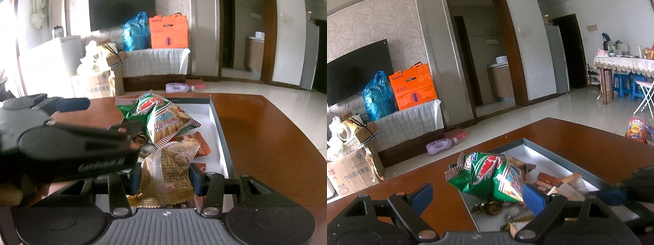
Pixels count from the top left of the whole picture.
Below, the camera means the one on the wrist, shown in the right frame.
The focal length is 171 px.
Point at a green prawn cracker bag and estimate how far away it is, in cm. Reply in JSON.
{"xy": [491, 175], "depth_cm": 24.0}
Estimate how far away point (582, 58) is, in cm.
343.8
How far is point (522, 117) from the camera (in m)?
2.20
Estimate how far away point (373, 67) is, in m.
1.52
